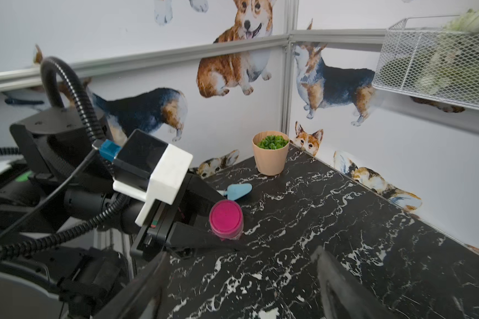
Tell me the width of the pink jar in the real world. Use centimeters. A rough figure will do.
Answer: 3 cm.
